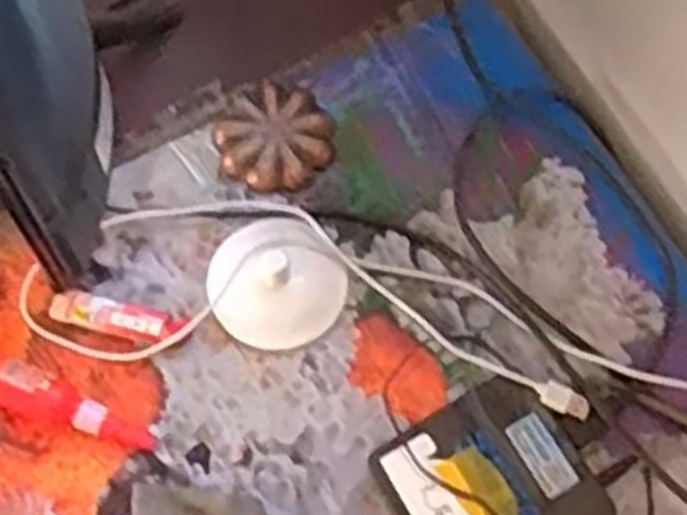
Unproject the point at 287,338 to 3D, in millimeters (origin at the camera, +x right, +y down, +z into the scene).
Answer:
(-33, 48, 609)

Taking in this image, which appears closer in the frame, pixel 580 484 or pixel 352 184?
pixel 580 484

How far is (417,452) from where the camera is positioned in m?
0.568

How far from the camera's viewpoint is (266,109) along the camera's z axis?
0.663 metres

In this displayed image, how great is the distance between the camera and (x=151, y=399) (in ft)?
1.969

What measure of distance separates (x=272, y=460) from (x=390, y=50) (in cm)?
28.2

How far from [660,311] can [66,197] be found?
34.7 cm

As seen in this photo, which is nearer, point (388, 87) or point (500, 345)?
point (500, 345)

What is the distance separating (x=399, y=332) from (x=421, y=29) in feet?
0.695

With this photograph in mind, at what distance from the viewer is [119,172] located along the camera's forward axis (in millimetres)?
641

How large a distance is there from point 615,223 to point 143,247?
0.292 meters

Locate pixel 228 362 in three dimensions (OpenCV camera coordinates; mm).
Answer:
(-67, 61, 609)

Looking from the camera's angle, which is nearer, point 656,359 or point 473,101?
point 656,359

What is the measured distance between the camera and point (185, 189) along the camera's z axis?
0.644m

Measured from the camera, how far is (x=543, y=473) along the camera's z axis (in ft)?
1.827

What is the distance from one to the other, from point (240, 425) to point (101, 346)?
9.5 centimetres

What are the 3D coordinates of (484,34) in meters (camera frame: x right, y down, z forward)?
(0.094, -0.149, 0.689)

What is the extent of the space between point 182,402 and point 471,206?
21.4cm

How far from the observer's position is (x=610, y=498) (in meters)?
0.559

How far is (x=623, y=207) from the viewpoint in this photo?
2.117 feet

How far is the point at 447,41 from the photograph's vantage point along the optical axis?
68.9 cm
